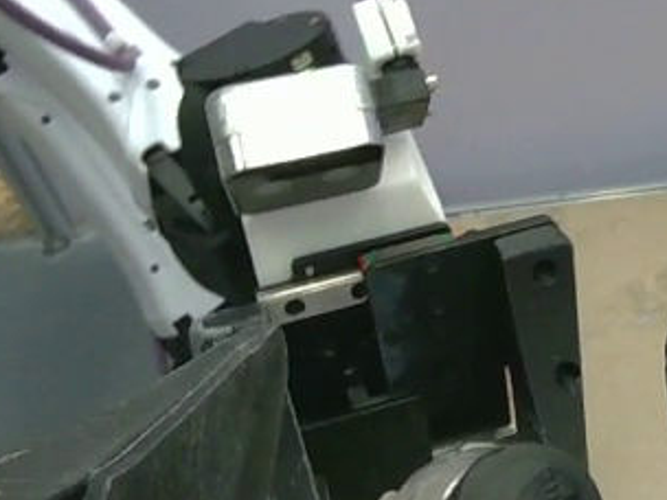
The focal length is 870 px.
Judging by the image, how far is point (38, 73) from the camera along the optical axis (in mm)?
453

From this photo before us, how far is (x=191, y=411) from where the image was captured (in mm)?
109

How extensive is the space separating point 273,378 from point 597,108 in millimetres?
717

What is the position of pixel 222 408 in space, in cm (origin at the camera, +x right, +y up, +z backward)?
(-1.4, -2.1, -12.0)

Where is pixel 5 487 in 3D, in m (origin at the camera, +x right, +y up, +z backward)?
(-0.030, -0.022, -0.086)

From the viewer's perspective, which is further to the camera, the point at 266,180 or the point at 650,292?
the point at 650,292

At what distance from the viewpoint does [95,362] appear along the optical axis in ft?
2.588

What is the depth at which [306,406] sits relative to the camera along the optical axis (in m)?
0.278

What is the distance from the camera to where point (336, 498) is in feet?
0.937

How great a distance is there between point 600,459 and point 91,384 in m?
0.427

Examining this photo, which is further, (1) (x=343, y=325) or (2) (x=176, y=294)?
(2) (x=176, y=294)

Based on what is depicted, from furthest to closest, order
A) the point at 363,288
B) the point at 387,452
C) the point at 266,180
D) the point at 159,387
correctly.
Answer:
the point at 387,452 → the point at 363,288 → the point at 266,180 → the point at 159,387

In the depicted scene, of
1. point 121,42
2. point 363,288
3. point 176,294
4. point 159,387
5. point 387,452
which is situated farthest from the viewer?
point 176,294

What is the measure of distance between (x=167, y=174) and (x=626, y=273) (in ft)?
1.530

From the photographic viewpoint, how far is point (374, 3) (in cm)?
23.6

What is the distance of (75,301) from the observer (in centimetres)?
85.8

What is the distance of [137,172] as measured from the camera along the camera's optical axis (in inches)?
15.84

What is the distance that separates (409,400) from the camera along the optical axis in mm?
272

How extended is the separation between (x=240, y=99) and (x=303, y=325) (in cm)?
7.7

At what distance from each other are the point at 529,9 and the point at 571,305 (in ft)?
1.799

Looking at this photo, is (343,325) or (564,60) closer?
(343,325)

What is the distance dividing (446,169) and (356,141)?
2.153ft

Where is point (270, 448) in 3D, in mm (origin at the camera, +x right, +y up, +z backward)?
(-10, -32, -144)
